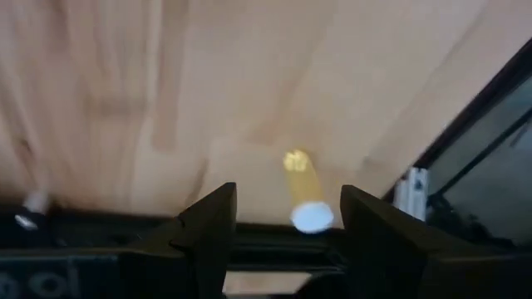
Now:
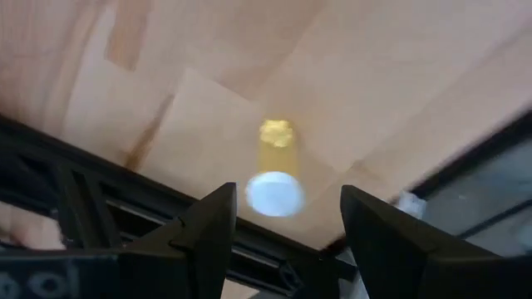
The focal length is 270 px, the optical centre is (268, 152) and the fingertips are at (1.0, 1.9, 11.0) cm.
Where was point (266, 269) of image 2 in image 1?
[313, 256]
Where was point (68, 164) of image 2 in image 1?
[142, 231]
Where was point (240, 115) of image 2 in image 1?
[264, 156]
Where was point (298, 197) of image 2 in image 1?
[329, 215]
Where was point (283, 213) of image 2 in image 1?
[322, 228]
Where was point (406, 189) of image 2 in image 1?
[412, 164]
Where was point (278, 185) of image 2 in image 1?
[313, 210]
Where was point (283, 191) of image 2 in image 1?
[316, 213]
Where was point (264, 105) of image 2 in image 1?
[281, 143]
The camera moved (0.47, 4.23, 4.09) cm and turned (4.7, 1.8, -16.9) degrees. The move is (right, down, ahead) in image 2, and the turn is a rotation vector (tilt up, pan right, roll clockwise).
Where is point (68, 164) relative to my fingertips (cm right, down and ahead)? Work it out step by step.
In image 1: (142, 231)
Lens distortion: small
Without the rotation = (142, 231) rotated by (-4.7, -1.8, 16.9) degrees = (107, 213)
Disparity in y = 213 - 164 = 49 px
Pixels from centre = 213 - 152 = 61 px
Depth = (focal length × move down - pixels from centre × move ahead) / disparity = (270 × 4.23 - 61 × 4.09) / 49 = (1142.1 - 249.49) / 49 = 892.61 / 49 = 18.2 cm
Right of the camera = (x - centre x) × depth / focal length = (68 - 268) × 18.2 / 270 = -13.5 cm
Down from the camera = (y - centre y) × depth / focal length = (164 - 152) × 18.2 / 270 = 0.8 cm
Offset = (right, down, depth) - fingertips = (-13.5, 0.8, 18.2) - (1.0, 1.9, 11.0) = (-14.5, -1.1, 7.2) cm
Between the fingers? no
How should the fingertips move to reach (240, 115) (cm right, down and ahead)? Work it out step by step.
In image 1: (264, 156)
Lens distortion: small
Without the rotation = (264, 156) rotated by (-4.7, -1.8, 16.9) degrees = (251, 175)
Disparity in y = 175 - 115 = 60 px
Pixels from centre = 175 - 152 = 23 px
Depth = (focal length × move down - pixels from centre × move ahead) / disparity = (270 × 4.23 - 23 × 4.09) / 60 = (1142.1 - 94.07) / 60 = 1048.03 / 60 = 17.5 cm
Right of the camera = (x - centre x) × depth / focal length = (240 - 268) × 17.5 / 270 = -1.8 cm
Down from the camera = (y - centre y) × depth / focal length = (115 - 152) × 17.5 / 270 = -2.4 cm
Offset = (right, down, depth) - fingertips = (-1.8, -2.4, 17.5) - (1.0, 1.9, 11.0) = (-2.8, -4.3, 6.5) cm
Between the fingers? no
